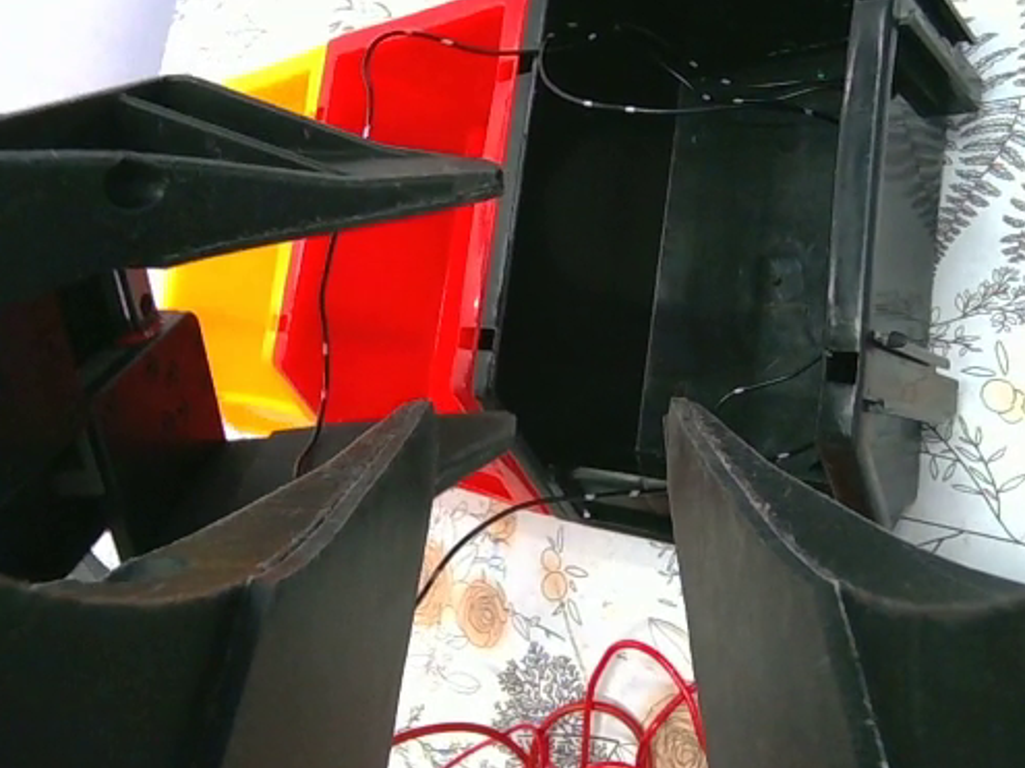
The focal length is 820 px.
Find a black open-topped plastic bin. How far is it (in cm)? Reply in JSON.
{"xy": [734, 245], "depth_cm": 28.6}
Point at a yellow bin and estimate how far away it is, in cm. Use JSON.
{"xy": [232, 290], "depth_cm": 43.2}
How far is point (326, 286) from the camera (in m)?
0.339
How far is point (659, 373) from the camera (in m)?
0.297
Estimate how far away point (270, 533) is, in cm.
8.4
